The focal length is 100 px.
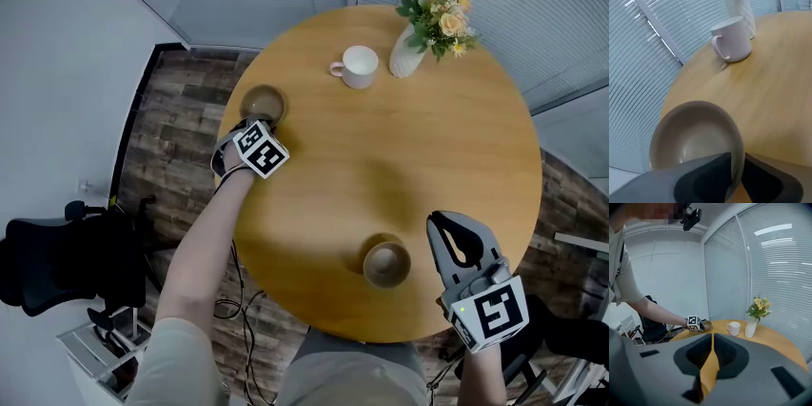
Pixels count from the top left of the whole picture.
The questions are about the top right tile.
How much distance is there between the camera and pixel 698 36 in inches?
22.30

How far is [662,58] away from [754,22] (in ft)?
1.61

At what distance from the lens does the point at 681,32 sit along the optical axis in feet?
1.69

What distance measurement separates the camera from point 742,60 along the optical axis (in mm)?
229

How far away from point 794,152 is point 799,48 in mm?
234

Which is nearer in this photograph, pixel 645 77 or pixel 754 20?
pixel 754 20

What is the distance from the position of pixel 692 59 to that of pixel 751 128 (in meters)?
0.39

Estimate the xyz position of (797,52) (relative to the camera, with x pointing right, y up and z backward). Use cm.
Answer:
(19.0, 11.7, -15.7)

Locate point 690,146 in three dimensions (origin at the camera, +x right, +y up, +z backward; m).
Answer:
(-0.030, -0.061, -0.131)

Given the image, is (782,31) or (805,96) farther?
(782,31)

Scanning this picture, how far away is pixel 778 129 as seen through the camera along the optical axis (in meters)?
0.10

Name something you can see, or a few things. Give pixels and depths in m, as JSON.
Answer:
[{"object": "white mug", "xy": [733, 38], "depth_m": 0.190}]

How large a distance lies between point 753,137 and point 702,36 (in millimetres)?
658

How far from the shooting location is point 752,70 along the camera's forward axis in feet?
0.62

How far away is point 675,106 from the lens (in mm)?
254

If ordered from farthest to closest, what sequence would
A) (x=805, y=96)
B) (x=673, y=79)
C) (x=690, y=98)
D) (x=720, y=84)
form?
(x=673, y=79) → (x=690, y=98) → (x=720, y=84) → (x=805, y=96)

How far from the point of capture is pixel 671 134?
13.3cm

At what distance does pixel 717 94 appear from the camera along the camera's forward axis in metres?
0.20
